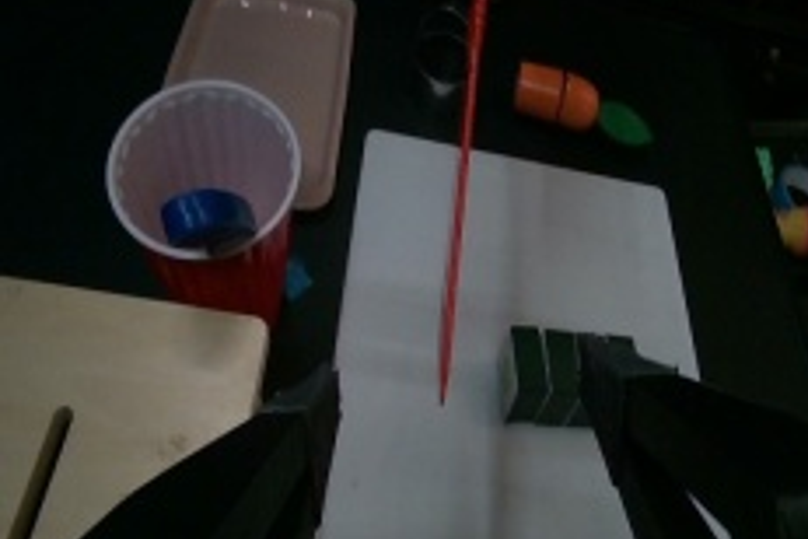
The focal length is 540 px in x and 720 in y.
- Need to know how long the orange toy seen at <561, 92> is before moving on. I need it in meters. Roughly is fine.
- Roughly 0.07 m
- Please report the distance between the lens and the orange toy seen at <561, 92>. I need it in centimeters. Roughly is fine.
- Roughly 47 cm
